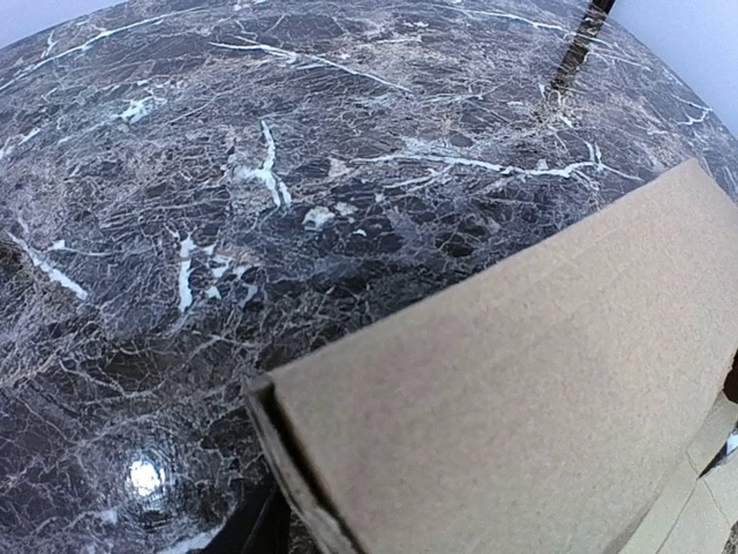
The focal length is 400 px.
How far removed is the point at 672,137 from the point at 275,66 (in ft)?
1.279

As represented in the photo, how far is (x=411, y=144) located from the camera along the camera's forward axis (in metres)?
0.230

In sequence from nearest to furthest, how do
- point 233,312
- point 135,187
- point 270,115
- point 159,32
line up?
point 233,312
point 135,187
point 270,115
point 159,32

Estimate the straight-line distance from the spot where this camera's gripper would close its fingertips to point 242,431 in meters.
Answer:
0.071

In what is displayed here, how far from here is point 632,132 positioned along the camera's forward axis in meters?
0.287

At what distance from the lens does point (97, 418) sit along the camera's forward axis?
135mm

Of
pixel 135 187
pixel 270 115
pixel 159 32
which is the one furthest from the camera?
pixel 159 32

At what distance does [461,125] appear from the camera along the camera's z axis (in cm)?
24.6

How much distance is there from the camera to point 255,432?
0.472 ft

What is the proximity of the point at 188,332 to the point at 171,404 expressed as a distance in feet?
0.105

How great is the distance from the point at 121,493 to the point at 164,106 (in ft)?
0.755

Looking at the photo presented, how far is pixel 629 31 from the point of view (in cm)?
46.5

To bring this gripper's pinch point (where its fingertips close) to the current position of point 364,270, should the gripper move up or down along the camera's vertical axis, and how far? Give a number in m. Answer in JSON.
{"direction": "up", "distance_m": 0.058}

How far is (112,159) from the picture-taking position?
0.202 m

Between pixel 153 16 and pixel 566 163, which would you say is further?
pixel 153 16

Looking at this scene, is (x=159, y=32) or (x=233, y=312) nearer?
(x=233, y=312)

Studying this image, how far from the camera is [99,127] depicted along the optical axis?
214 millimetres

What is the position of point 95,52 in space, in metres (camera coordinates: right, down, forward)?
(-0.239, -0.205, 0.262)

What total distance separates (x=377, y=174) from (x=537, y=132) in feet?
0.451

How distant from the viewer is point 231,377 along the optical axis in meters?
0.153

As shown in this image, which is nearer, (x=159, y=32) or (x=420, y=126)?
(x=420, y=126)

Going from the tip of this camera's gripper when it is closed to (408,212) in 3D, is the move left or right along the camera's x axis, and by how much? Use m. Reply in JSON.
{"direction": "right", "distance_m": 0.023}

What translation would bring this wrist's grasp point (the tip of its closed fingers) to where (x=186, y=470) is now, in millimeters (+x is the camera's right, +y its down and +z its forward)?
(-70, 21, 40)

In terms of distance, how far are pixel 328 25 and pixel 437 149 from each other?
0.572 feet

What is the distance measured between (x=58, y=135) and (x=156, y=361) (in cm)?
19.3

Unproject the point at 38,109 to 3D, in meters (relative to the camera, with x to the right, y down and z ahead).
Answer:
(-0.255, -0.135, 0.222)

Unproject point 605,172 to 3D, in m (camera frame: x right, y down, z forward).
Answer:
(0.183, -0.079, 0.248)
